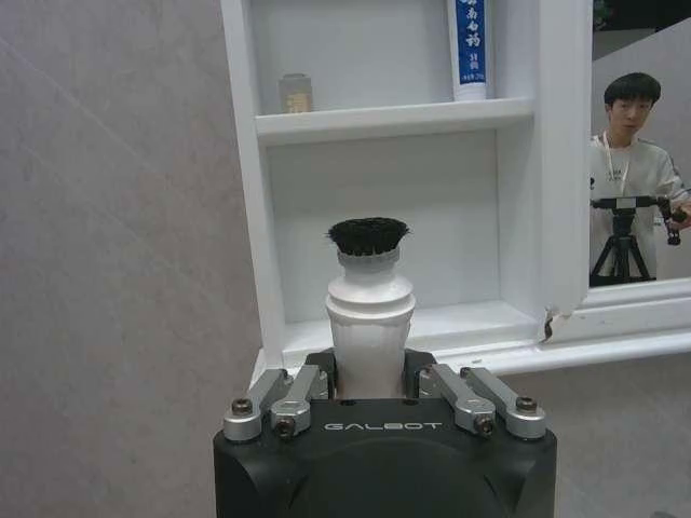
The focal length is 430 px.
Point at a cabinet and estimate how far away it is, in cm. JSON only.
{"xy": [389, 120], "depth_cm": 39.3}
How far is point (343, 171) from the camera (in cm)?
46.6
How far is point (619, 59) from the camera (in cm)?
41.5
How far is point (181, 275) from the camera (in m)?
0.47
